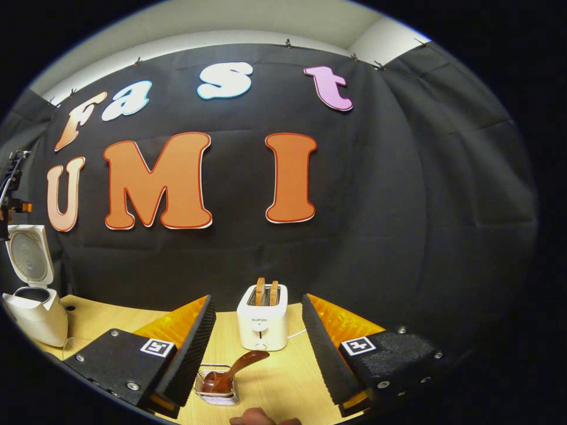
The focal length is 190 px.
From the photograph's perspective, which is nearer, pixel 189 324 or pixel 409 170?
pixel 189 324

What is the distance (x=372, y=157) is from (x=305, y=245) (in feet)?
1.278

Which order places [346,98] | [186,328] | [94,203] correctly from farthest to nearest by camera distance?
[346,98]
[94,203]
[186,328]

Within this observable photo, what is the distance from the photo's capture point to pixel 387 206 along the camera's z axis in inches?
21.83

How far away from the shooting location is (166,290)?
0.426 m

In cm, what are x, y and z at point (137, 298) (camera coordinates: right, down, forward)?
(-44.2, 30.9, 39.9)

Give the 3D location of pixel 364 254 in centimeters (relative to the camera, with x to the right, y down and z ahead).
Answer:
(26.1, 14.6, 55.4)

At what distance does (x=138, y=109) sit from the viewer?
0.348 metres

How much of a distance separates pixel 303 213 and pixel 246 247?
18.6cm

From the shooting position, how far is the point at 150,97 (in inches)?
14.05

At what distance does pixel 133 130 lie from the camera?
35.0 cm

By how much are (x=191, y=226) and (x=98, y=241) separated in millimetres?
313

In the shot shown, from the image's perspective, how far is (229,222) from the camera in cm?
46.2

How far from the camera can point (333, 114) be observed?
535mm

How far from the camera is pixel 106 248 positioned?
352 mm

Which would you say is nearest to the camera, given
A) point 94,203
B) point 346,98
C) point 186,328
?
point 186,328

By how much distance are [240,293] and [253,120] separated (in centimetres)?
56.2

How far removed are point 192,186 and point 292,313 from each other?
1.701 ft

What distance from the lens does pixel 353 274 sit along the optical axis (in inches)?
21.79

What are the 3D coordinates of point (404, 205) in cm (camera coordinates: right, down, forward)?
(42.4, -2.9, 56.5)

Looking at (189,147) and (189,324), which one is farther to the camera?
(189,147)

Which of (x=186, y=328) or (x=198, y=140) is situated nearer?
(x=186, y=328)

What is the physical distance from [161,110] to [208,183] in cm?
29.6
